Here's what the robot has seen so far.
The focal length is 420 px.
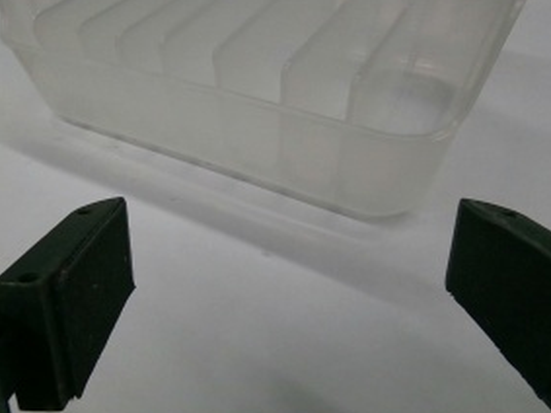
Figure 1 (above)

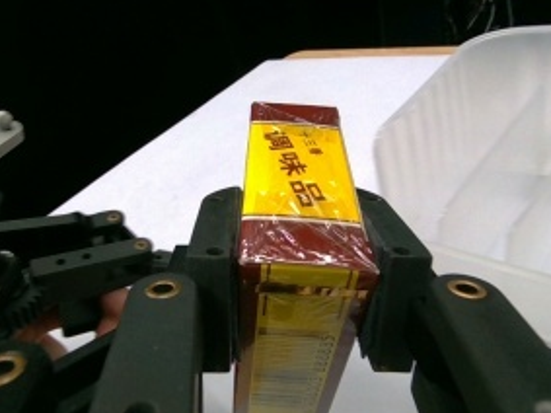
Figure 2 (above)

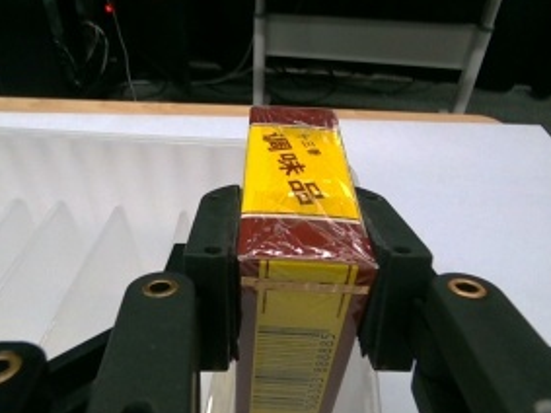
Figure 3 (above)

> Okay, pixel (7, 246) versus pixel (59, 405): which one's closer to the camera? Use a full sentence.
Of pixel (7, 246) and pixel (59, 405), the one in front from the camera's view is pixel (59, 405).
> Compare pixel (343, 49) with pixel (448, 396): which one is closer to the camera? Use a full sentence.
In the depth comparison of pixel (343, 49) and pixel (448, 396), the closer one is pixel (448, 396).
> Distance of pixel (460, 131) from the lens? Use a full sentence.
In camera coordinates, pixel (460, 131) has a depth of 35.9 cm.
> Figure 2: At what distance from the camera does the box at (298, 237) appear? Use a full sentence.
The box at (298, 237) has a depth from the camera of 7.8 cm.
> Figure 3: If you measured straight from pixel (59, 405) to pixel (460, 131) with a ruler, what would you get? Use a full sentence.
The Euclidean distance from pixel (59, 405) to pixel (460, 131) measures 36.3 cm.
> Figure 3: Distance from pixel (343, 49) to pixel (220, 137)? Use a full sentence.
The Euclidean distance from pixel (220, 137) to pixel (343, 49) measures 137.5 cm.
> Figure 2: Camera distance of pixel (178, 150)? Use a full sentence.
Pixel (178, 150) sits 47.9 cm from the camera.
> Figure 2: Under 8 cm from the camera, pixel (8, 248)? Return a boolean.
false
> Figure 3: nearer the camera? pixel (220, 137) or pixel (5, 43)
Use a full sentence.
Of the two, pixel (220, 137) and pixel (5, 43), the one nearest the camera is pixel (220, 137).
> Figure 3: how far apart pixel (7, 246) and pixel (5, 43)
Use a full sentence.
Going straight from pixel (7, 246) to pixel (5, 43) covers 148.6 cm.
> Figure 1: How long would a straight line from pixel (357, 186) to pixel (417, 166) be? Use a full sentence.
Taking depth into account, pixel (357, 186) and pixel (417, 166) are 2.3 cm apart.
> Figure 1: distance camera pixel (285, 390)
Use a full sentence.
Looking through the camera, pixel (285, 390) is about 13.9 cm away.
